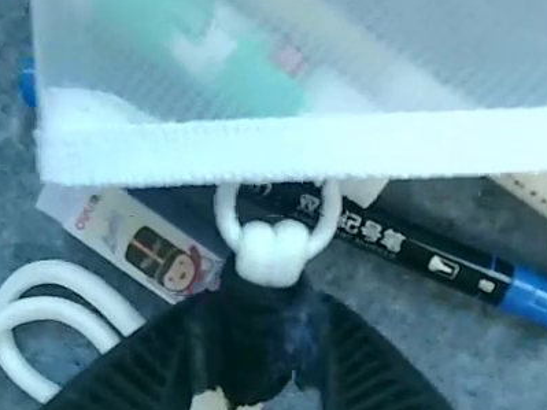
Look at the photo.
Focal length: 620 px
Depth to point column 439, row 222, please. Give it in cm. 13.7 cm
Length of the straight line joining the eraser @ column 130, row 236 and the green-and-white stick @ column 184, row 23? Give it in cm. 4.8 cm
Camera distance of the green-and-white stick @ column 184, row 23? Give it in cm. 13.0 cm
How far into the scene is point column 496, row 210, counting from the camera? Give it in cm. 13.5 cm
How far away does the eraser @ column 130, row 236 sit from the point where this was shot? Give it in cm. 14.0 cm
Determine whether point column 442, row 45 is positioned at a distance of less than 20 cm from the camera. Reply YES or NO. YES
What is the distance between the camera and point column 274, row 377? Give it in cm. 11.4 cm
